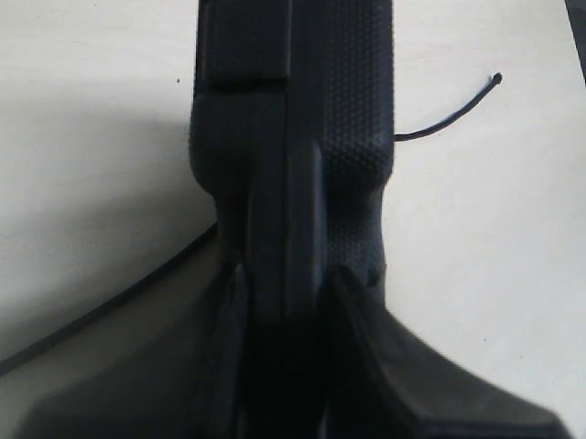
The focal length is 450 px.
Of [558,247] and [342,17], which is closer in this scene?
[342,17]

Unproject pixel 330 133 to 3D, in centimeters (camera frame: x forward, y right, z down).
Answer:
(11.0, 0.9, -1.6)

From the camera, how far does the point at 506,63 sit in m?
0.615

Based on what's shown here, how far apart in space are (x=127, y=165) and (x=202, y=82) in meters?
0.169

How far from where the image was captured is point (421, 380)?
6.5 cm

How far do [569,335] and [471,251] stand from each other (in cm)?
24.6

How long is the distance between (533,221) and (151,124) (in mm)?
516

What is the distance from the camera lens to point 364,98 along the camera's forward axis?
0.114 metres

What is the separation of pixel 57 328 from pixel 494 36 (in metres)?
0.607

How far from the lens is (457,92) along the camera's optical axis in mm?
523

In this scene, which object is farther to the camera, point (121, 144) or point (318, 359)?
point (121, 144)

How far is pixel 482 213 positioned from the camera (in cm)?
52.0

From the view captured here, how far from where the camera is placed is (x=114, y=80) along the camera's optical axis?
27.1 cm

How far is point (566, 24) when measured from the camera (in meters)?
0.785

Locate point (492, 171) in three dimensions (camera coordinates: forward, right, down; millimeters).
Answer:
(547, 242, -34)

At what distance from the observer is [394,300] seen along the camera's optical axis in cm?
40.4

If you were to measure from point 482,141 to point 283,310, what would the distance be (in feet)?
1.679

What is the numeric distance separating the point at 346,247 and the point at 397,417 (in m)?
0.073

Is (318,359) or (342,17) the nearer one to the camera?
(318,359)

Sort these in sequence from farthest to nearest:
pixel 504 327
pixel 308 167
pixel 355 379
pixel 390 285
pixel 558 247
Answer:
pixel 558 247
pixel 504 327
pixel 390 285
pixel 308 167
pixel 355 379

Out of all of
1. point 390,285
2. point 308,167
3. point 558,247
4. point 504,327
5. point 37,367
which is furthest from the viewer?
point 558,247

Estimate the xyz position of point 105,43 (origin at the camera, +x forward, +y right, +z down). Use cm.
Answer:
(27.2, -11.1, -9.3)

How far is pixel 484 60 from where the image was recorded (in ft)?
1.891
